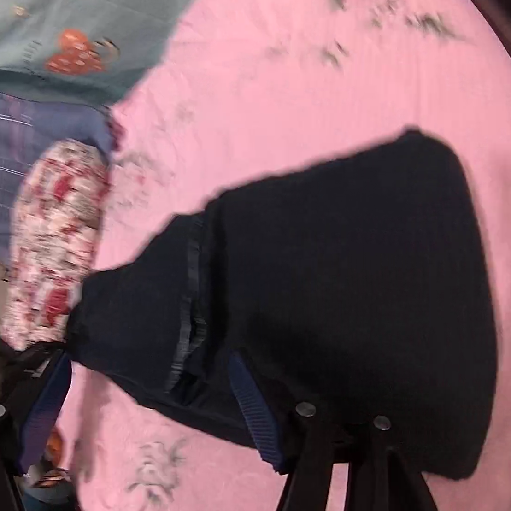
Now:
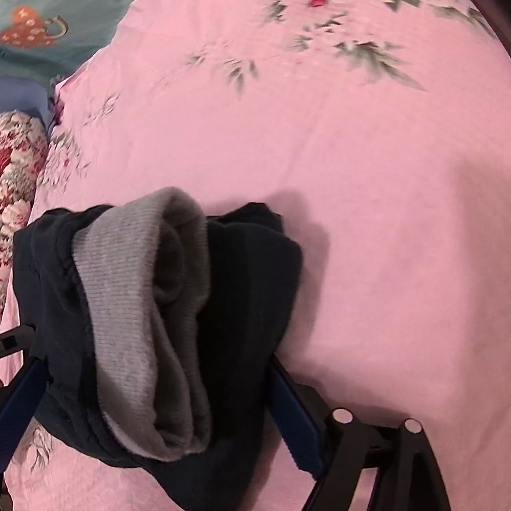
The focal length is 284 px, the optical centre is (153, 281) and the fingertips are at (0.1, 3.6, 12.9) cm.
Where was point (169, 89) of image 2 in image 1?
[257, 82]
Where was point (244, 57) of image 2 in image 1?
[328, 42]
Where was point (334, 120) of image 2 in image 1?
[436, 78]
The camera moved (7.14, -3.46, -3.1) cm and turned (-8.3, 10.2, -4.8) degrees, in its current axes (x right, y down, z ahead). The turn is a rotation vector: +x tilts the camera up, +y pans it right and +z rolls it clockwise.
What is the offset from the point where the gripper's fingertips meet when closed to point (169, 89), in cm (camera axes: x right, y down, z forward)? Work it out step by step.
In image 1: (257, 82)
Lens distortion: too large to triangulate
Estimated depth ≈ 24.4 cm
Right of the camera ≈ 1.7 cm
Down from the camera ≈ -19.7 cm
From the fingertips = (right, down, depth) - fingertips = (1.7, -19.7, 24.4) - (0.1, 3.6, 12.9) = (1.6, -23.3, 11.5) cm
Between the fingers? no
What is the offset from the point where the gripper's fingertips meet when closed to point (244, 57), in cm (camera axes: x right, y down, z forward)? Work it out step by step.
In image 1: (328, 42)
Lens distortion: too large to triangulate
Estimated depth ≈ 17.0 cm
Right of the camera ≈ 7.5 cm
Down from the camera ≈ -18.3 cm
From the fingertips = (right, down, depth) - fingertips = (7.5, -18.3, 17.0) - (0.1, 3.6, 12.9) = (7.4, -21.9, 4.1) cm
Between the fingers? no
